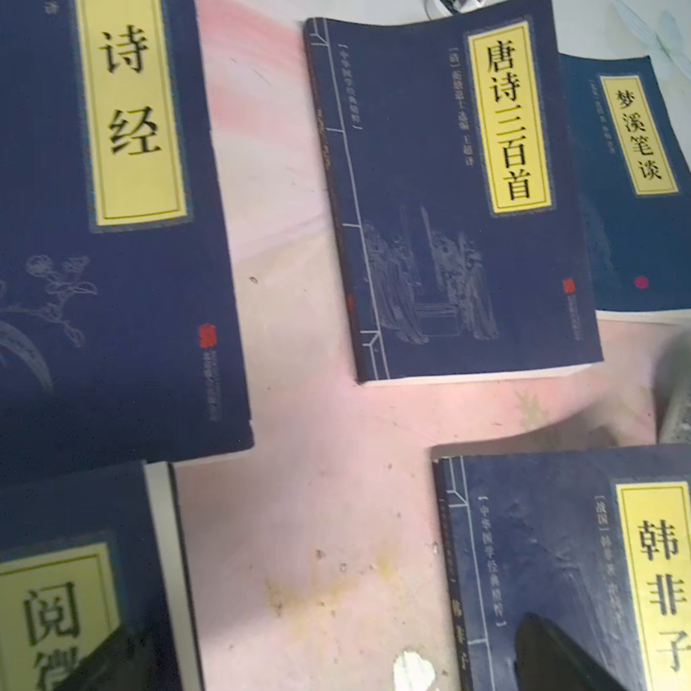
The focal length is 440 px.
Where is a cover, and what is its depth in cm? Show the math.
Location: (441, 104)
Edges: (428, 21), (478, 374)
Size in pixels = sqrt((478 - 428)^2 + (374 - 21)^2) = 357 px
Real size ≈ 17.7 cm
Depth = focal length * real size / size in pixels = 440 * 17.7 / 357 = 21.8 cm
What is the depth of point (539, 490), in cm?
19.2
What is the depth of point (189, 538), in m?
0.148
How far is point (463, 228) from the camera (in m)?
0.215
